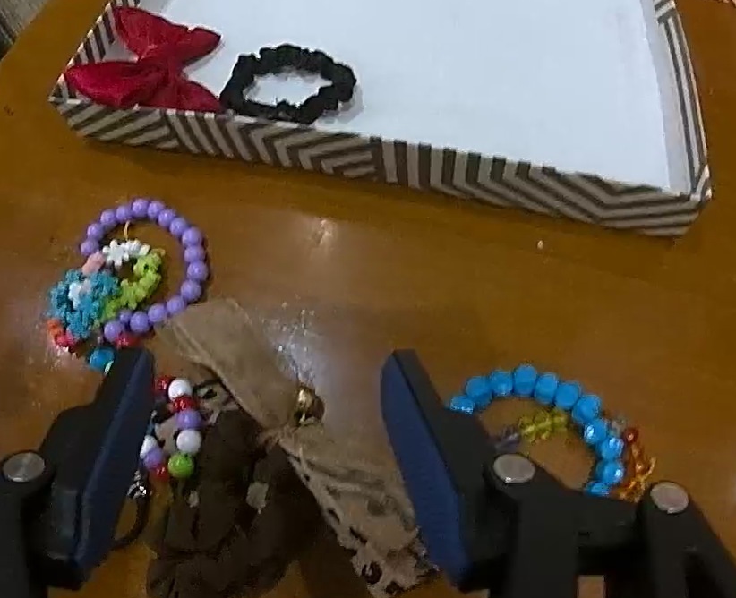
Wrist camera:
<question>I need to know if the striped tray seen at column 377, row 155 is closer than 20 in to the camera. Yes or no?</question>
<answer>Yes.</answer>
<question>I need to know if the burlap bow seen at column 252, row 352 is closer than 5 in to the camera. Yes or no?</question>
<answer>No.</answer>
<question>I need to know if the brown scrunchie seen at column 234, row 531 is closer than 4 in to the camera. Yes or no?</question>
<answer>No.</answer>
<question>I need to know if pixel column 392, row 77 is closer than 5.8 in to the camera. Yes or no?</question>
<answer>No.</answer>
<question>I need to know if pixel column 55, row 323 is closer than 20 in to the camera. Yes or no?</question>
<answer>Yes.</answer>
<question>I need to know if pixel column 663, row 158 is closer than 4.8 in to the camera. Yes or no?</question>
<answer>No.</answer>
